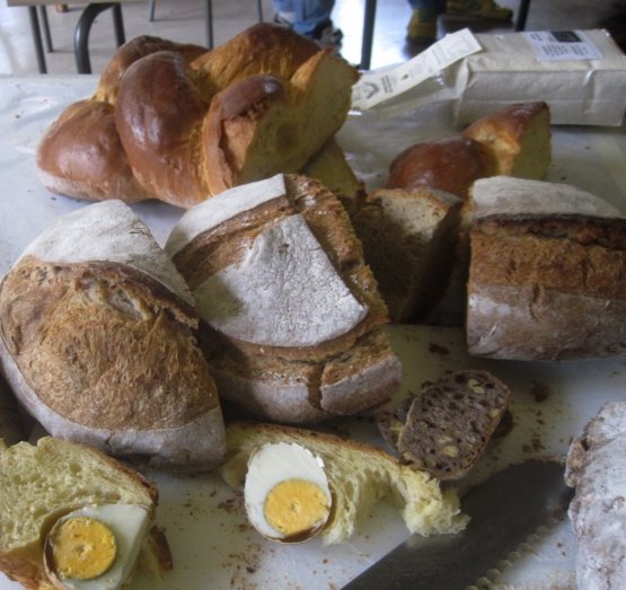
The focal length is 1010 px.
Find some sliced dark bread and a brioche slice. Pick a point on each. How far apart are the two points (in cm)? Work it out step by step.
Sliced dark bread: pixel (448, 423), depth ≈ 58.0 cm
Brioche slice: pixel (354, 481), depth ≈ 55.7 cm
Difference across the image ≈ 6.2 cm
Depth difference = 58.0 - 55.7 = 2.3 cm
Distance = √(difference across the image² + depth difference²) = √(6.2² + 2.3²) = 6.6 cm
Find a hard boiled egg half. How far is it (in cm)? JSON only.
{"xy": [287, 492], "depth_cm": 54.3}
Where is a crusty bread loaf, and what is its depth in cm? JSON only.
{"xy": [197, 117], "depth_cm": 72.5}
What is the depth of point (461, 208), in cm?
67.2
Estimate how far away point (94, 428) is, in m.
0.550
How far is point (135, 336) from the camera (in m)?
0.549
